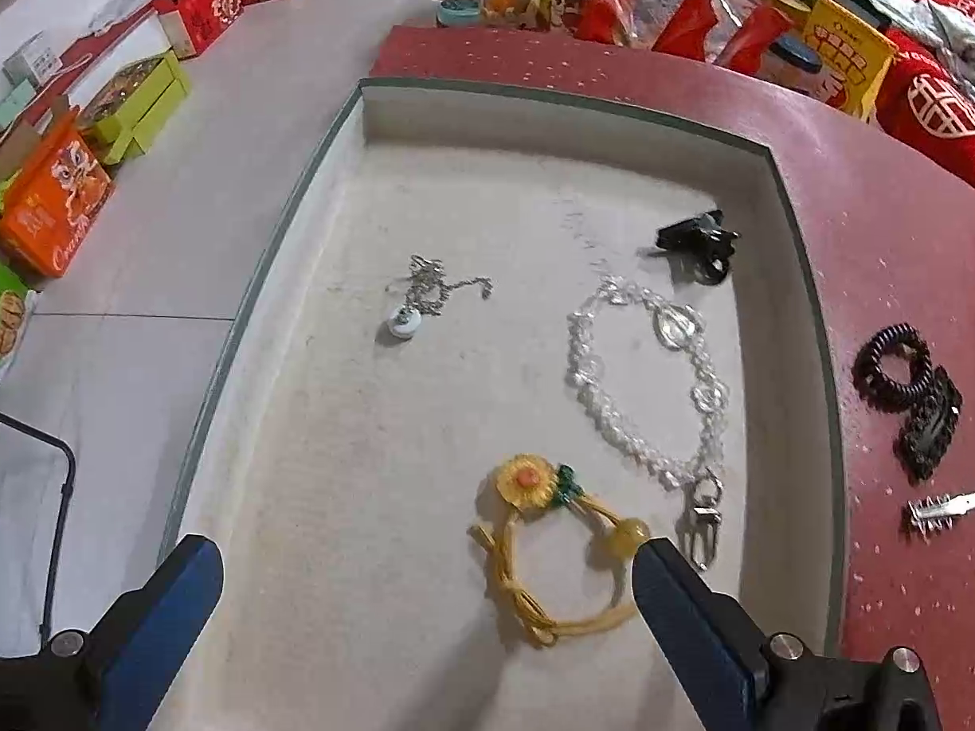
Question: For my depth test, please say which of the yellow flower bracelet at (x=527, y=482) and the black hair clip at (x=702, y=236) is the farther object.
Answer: the black hair clip

